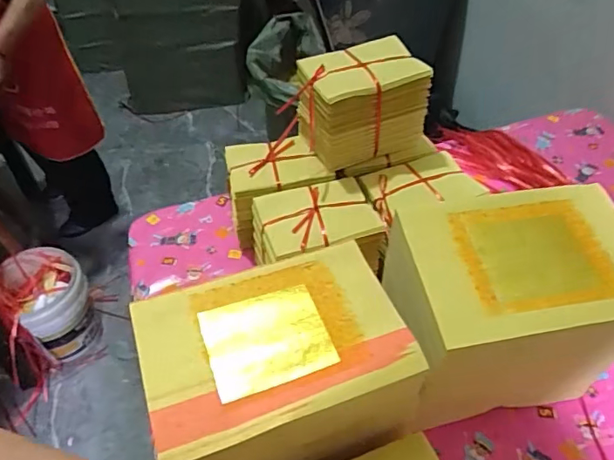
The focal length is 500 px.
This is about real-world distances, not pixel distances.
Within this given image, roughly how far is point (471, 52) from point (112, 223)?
4.363 ft

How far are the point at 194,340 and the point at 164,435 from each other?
0.09 metres

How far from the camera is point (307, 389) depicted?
42.3 centimetres

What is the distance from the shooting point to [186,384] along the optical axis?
424mm

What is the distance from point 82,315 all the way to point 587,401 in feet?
4.24

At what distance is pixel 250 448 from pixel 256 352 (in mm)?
79

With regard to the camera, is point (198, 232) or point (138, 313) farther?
point (198, 232)

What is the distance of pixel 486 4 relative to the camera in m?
1.34

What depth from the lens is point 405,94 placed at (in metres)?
0.71

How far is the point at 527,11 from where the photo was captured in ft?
4.28

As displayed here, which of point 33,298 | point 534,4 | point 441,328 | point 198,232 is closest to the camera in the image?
point 441,328

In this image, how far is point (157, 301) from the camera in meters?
0.48

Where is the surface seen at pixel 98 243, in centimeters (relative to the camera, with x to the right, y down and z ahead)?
(-74.8, 4.9, 181.8)

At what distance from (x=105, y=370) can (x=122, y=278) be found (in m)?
0.36

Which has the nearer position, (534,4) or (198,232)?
(198,232)

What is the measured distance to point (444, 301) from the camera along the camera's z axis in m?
0.46

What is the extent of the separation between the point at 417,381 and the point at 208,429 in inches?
7.38

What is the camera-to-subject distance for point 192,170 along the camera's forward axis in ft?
6.94

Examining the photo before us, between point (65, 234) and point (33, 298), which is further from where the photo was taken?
point (65, 234)

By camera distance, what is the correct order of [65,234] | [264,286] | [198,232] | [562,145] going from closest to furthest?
[264,286] → [198,232] → [562,145] → [65,234]

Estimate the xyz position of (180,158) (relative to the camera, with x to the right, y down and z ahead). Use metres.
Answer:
(-0.532, -0.303, 2.133)

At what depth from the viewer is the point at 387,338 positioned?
450 millimetres

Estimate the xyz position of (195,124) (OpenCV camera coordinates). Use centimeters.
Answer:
(-50.6, -48.2, 229.8)
